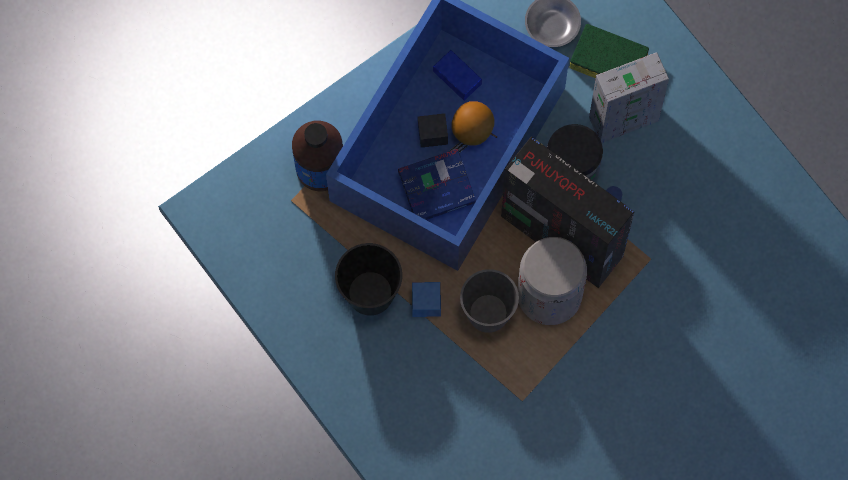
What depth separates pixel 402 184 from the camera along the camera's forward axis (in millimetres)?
3518

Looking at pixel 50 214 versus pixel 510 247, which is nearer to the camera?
pixel 510 247

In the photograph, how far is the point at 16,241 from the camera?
14.477ft

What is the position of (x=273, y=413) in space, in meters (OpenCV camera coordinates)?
(-0.251, 0.289, 4.327)

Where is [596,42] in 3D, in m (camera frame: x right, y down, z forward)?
(0.237, -0.271, 3.561)

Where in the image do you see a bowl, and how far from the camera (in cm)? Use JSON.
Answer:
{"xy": [553, 22], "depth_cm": 359.6}

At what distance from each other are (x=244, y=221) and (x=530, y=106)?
0.422 m

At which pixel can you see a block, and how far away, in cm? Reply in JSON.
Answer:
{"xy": [432, 130], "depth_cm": 351.5}

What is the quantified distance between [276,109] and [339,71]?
0.128m

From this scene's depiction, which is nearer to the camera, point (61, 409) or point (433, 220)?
point (433, 220)

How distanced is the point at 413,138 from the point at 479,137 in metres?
0.106

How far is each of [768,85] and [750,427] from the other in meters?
1.176

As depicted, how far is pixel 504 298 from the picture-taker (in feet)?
11.378

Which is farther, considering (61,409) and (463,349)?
(61,409)

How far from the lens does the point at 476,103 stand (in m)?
3.499

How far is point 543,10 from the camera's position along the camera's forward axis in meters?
3.599

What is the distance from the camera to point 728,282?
349.5cm

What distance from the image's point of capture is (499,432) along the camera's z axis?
11.283ft

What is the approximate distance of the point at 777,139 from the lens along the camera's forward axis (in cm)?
355.1
